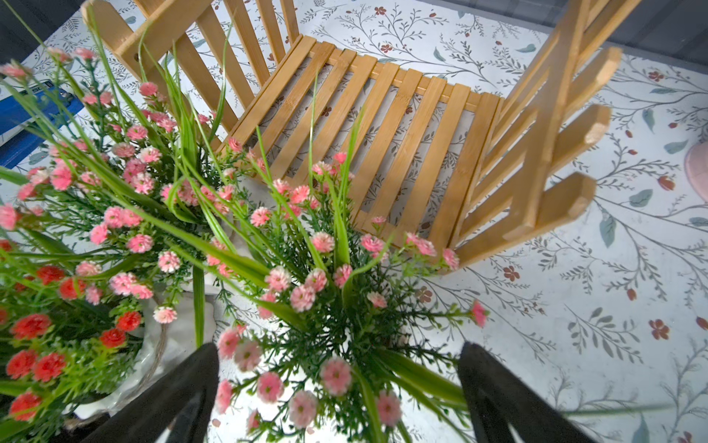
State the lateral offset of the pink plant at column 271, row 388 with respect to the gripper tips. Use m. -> left by 0.029 metres
